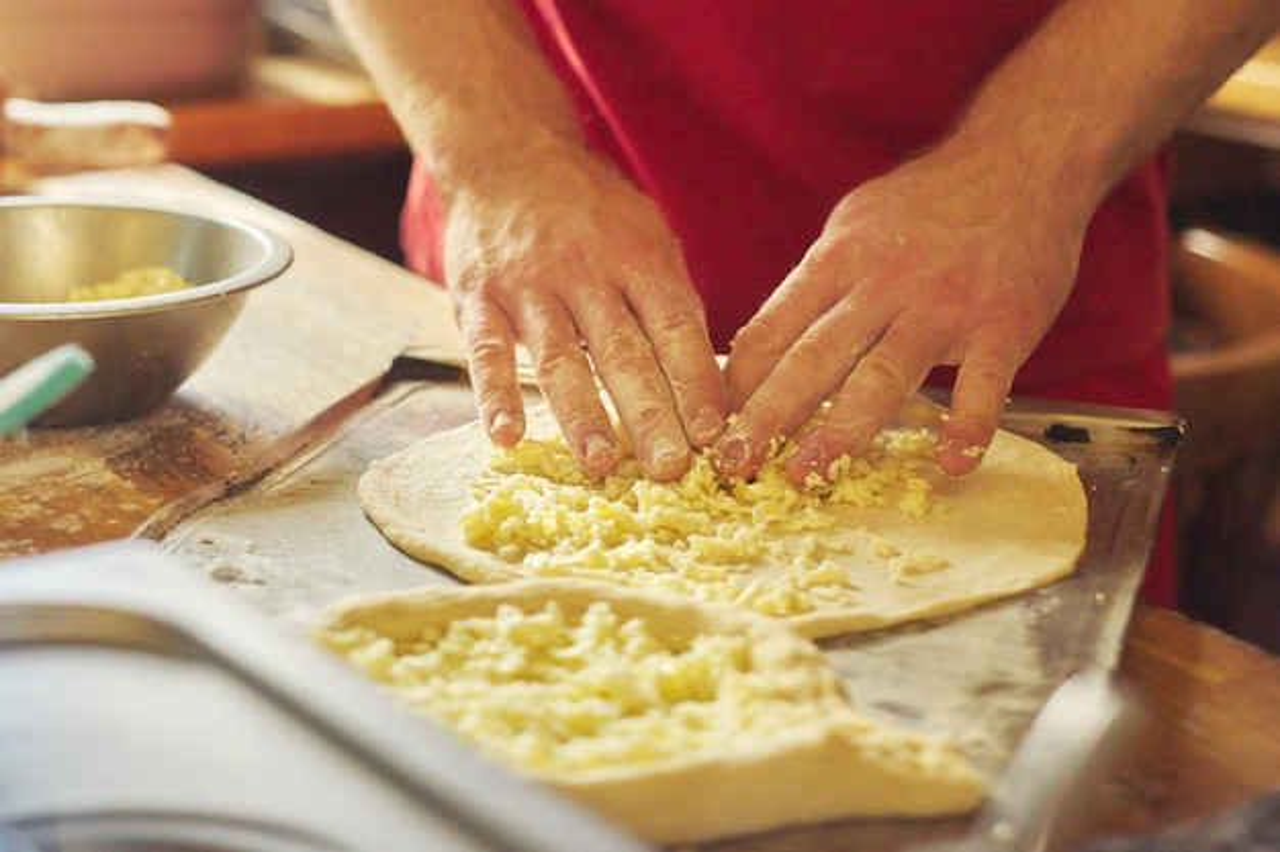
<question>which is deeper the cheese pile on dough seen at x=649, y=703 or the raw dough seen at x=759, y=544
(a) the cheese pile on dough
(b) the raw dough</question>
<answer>b</answer>
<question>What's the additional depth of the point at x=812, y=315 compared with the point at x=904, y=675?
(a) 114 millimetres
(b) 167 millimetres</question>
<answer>b</answer>
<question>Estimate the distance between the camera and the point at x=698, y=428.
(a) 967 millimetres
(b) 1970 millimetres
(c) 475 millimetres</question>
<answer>a</answer>
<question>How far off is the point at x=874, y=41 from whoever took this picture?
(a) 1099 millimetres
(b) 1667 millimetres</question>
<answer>a</answer>
